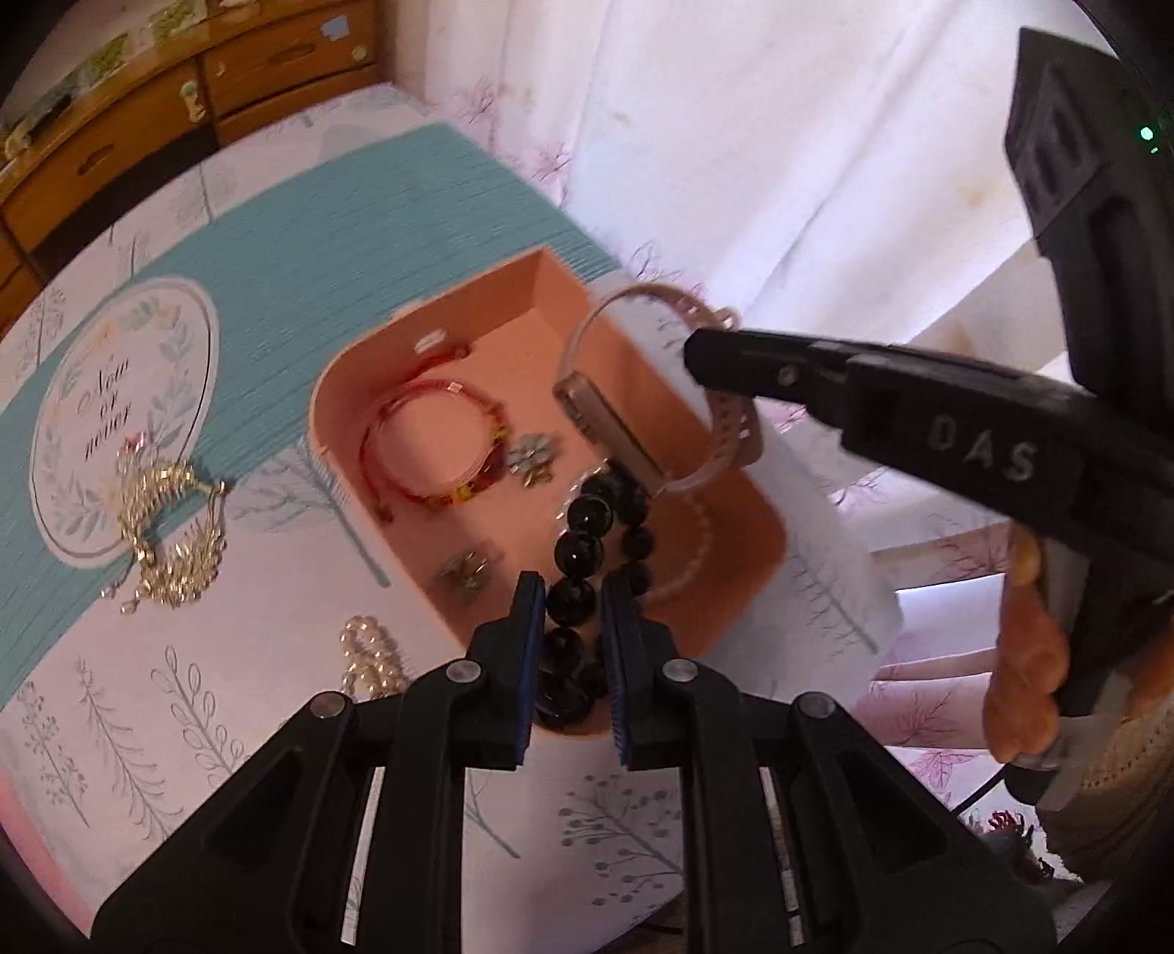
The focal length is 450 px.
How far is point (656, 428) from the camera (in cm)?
20.7
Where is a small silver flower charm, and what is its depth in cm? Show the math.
Location: (532, 459)
Edge pixels: (531, 434), (531, 486)
Apparent size = 486 - 434 = 52 px
Physical size ≈ 2.4 cm
Distance = focal length * physical size / apparent size = 450 * 2.4 / 52 = 20.8 cm
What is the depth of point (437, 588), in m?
0.18
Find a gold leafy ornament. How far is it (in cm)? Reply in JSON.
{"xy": [202, 541], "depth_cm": 16.0}
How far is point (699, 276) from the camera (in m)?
0.41
